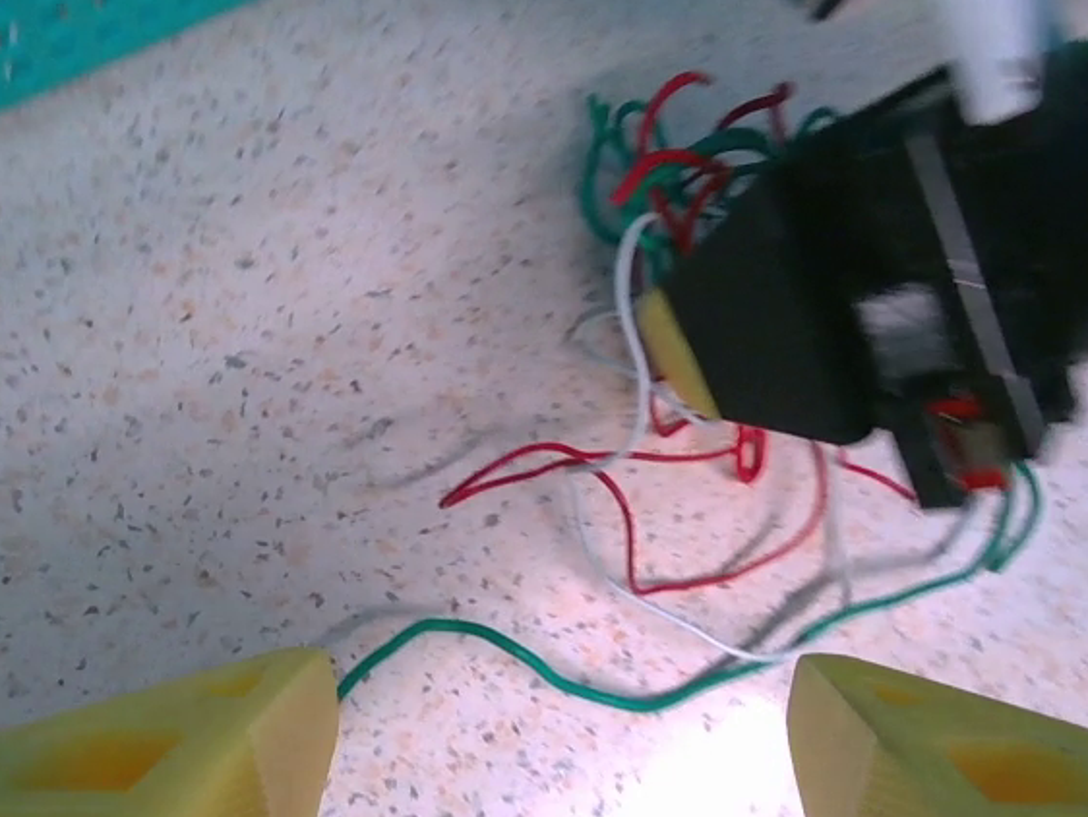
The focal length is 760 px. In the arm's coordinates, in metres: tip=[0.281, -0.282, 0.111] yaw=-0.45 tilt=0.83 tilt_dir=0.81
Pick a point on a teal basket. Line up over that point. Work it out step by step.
Teal basket: at (24, 18)
Where the gripper would land: (437, 672)
Offset right in the image ≈ -0.099 m
Offset up in the image ≈ 0.127 m
Image right, in the arm's axes = (cos(yaw), sin(yaw)) = (cos(-0.45), sin(-0.45)) = (0.900, -0.435)
Image up, in the arm's axes = (-sin(yaw), cos(yaw)) = (0.435, 0.900)
Move = offset right * image right + offset up * image up = -0.099 * (0.900, -0.435) + 0.127 * (0.435, 0.900) = (-0.034, 0.157) m
Goal = tip + move = (0.281, -0.282) + (-0.034, 0.157) = (0.247, -0.125) m
Length of the move = sqrt((-0.034)^2 + 0.157^2) = 0.161 m
Lined up to begin with (within 0.02 m)? 0.161 >= 0.02, so no
